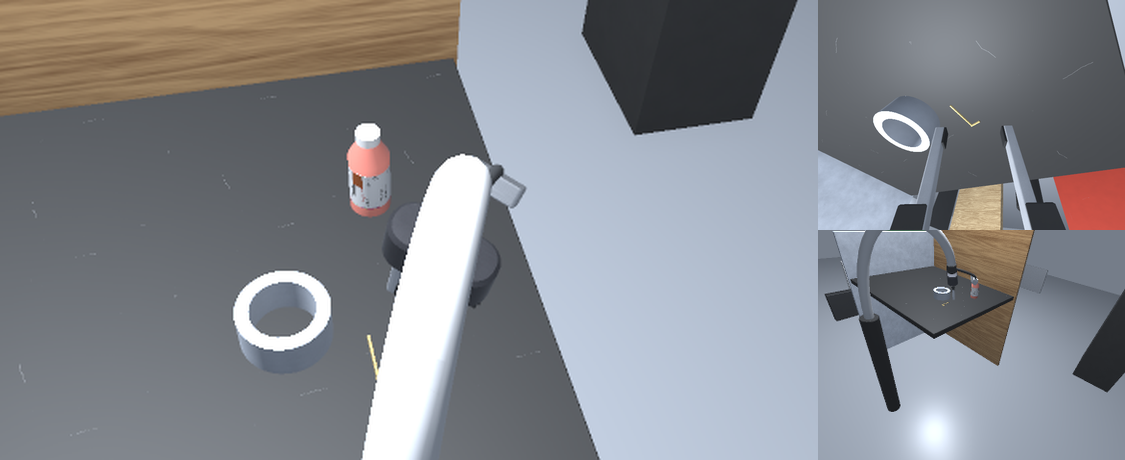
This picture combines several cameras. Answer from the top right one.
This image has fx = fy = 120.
Horizontal alignment with the roll of tape at pixel <911, 116> requires moving which way, left or right? Use a full sentence.
Aligning the TCP with the roll of tape at pixel <911, 116> requires a shift to the left.

The roll of tape at pixel <911, 116> is how far from the camera, in m? Use a full sentence.
In camera coordinates, the roll of tape at pixel <911, 116> has a depth of 0.194 m.

whats the distance to the hex key at pixel <963, 117> from the gripper fingers
[m] Use a full sentence.
The distance from the fingertips to the hex key at pixel <963, 117> is 0.091 m.

